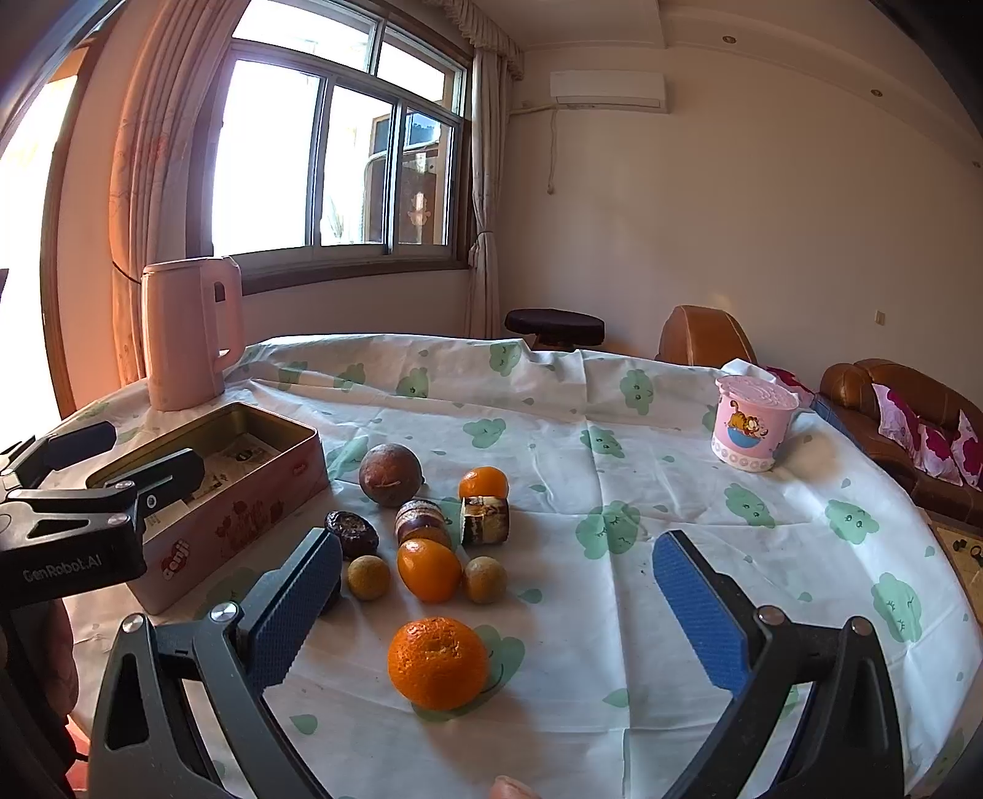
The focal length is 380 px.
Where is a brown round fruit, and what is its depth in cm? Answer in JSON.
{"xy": [391, 476], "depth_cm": 25.8}
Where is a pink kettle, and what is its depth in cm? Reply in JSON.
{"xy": [185, 364], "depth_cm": 39.9}
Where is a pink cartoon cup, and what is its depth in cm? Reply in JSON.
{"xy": [755, 409], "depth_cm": 31.9}
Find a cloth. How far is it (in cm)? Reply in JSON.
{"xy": [602, 703], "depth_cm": 14.0}
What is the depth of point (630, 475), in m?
0.333
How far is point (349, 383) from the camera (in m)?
0.460
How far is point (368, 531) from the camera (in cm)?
22.7
